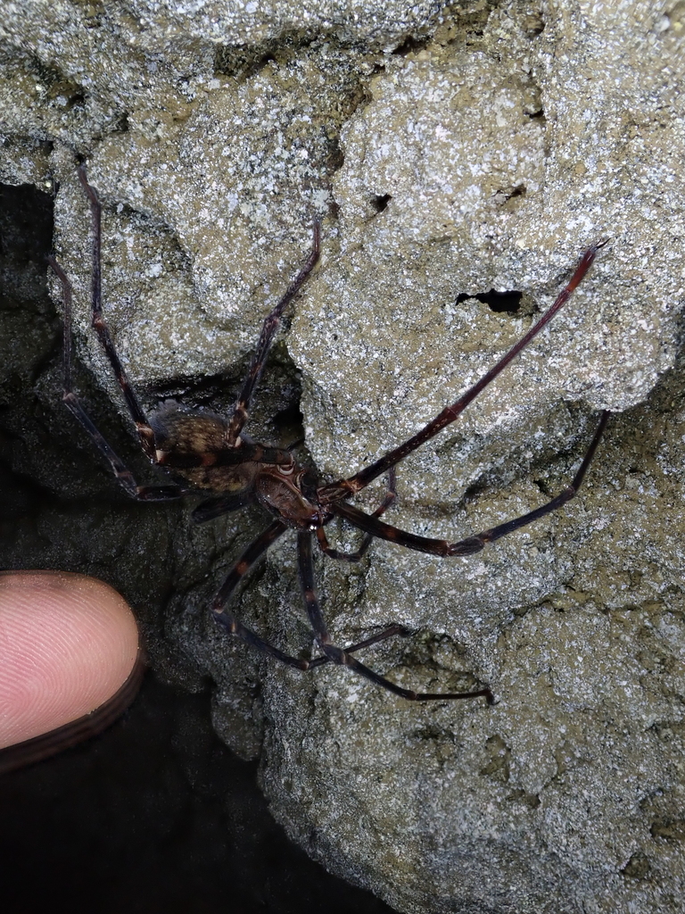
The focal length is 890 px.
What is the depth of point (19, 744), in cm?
10.1
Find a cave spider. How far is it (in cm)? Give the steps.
Location: (282, 477)
Edges: (68, 371), (479, 549)
Span in the image = sqrt((479 - 68)^2 + (549 - 371)^2) = 448 px
True span: about 4.7 cm
Depth = focal length * true span / span in the image = 890 * 4.7 / 448 = 9.3 cm
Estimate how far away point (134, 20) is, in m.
0.071
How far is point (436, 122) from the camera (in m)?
0.072
